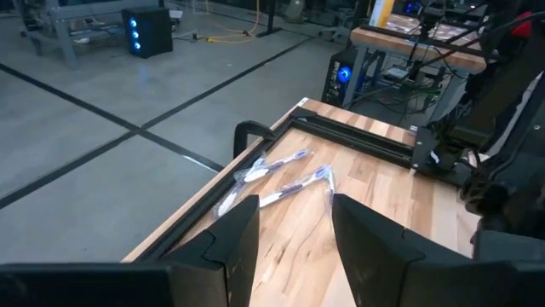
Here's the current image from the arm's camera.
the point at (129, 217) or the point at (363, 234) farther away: the point at (129, 217)
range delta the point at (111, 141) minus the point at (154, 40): -4 feet
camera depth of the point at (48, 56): 10 feet
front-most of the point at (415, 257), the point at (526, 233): the point at (415, 257)
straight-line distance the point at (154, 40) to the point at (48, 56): 4 feet
